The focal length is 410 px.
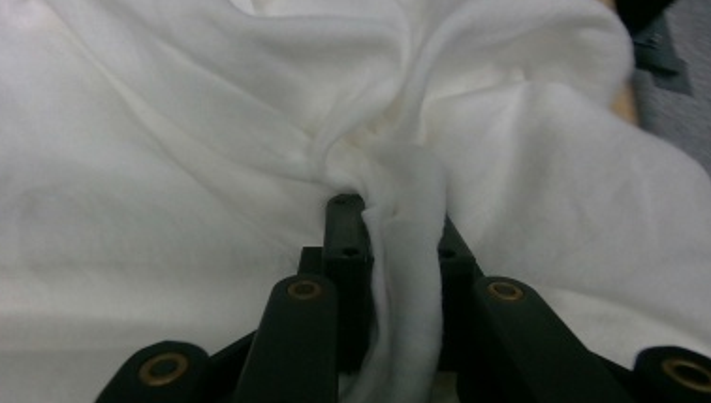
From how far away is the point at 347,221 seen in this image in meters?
0.09

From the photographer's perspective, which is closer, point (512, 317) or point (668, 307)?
point (512, 317)

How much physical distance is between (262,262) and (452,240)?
0.04 m

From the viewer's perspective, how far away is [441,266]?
8.0cm

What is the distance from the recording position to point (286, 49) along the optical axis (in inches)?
4.82

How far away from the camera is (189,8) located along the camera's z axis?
116 mm

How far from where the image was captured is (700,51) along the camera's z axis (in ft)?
4.00

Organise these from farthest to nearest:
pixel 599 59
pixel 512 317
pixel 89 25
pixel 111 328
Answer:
pixel 599 59 → pixel 89 25 → pixel 111 328 → pixel 512 317

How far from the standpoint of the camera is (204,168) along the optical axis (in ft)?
0.35

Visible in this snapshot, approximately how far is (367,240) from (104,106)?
0.263ft

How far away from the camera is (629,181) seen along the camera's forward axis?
12.2 cm

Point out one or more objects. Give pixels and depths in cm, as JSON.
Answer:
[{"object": "cloth", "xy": [175, 125], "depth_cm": 11.1}]

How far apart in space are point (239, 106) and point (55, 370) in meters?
0.08

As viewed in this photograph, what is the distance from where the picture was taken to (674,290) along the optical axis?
10.1 cm

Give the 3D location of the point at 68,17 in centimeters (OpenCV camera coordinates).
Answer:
(-8.1, -5.2, 11.2)

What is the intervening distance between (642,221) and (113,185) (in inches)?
5.47

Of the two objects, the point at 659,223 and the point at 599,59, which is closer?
the point at 659,223

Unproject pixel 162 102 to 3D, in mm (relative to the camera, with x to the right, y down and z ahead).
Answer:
(-54, -27, 112)
